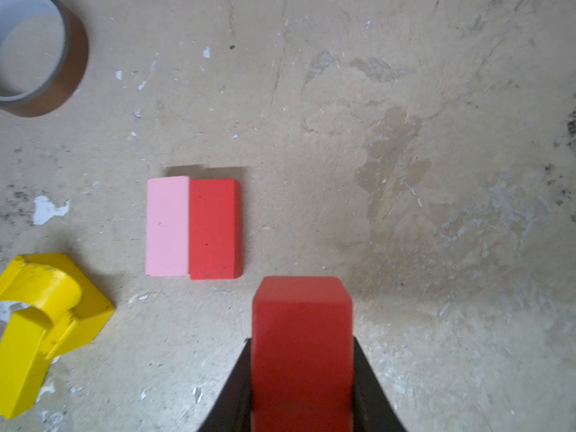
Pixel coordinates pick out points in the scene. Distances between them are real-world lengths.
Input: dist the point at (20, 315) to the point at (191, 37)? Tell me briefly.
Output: Somewhere around 218 mm.
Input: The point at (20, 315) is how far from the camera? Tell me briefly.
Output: The depth is 170 mm.
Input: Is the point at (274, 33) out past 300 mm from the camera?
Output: No
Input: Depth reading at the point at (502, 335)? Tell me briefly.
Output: Around 141 mm.
